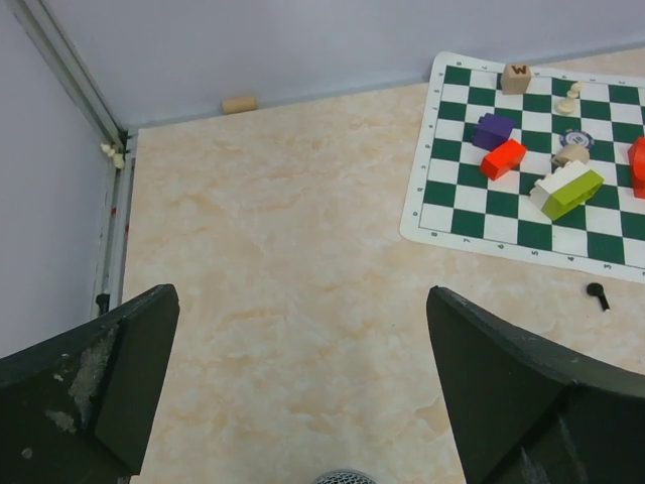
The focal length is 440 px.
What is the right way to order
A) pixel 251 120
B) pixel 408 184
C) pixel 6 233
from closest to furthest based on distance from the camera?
pixel 6 233 → pixel 408 184 → pixel 251 120

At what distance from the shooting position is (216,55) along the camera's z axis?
603 millimetres

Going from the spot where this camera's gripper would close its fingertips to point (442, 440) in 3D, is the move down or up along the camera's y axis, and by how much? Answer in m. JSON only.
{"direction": "down", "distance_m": 0.164}

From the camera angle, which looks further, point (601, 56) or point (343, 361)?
point (601, 56)

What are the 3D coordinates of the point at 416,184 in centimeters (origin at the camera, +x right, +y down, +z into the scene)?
(11.9, -7.4, 56.1)

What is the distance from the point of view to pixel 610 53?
0.668 m

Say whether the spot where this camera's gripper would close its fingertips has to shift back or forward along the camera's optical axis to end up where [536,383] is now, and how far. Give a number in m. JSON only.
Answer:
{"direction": "back", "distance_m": 0.068}

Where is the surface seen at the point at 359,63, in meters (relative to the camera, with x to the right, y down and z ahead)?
(0.054, -0.268, 0.654)

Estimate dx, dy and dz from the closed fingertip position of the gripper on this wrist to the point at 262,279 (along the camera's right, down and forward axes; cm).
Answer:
(-6.2, 2.5, 35.5)

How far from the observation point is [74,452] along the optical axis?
0.269 feet

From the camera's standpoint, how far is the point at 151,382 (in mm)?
124

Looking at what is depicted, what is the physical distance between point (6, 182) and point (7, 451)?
0.463m

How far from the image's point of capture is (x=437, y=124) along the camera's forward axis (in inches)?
24.12

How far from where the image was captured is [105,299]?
0.525 m

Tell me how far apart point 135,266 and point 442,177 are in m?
0.401

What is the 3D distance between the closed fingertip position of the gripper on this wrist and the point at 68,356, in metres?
0.079

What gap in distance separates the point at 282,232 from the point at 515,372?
459 millimetres

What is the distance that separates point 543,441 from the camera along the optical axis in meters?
0.079

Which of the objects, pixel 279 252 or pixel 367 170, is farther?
pixel 367 170

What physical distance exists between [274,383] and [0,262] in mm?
292

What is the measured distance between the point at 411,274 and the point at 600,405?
1.437 feet

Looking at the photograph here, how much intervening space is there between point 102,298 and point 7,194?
16.6 centimetres

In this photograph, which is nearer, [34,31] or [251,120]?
[34,31]

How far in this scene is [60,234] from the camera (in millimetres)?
506

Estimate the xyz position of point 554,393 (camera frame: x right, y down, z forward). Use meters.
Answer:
(0.039, 0.026, 0.075)

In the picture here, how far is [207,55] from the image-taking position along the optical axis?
601mm

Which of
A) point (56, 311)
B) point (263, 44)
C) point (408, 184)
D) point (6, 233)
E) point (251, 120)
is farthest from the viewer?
point (251, 120)
